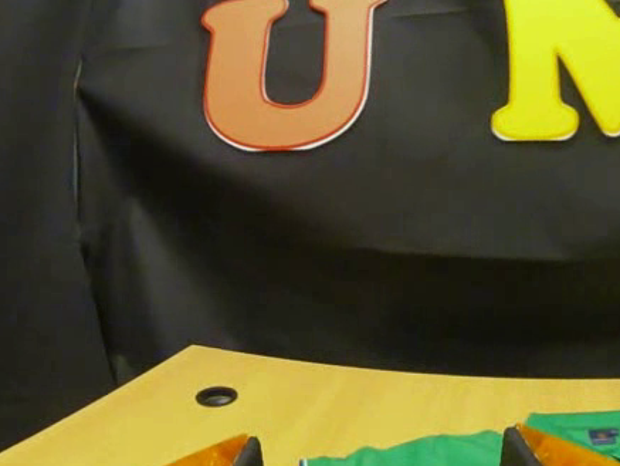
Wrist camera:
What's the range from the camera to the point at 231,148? 25.5in
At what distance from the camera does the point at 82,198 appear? 31.4in
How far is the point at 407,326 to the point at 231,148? 14.8in
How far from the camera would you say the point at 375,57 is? 20.8in
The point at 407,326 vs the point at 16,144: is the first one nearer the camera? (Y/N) Y
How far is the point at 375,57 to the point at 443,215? 9.5in
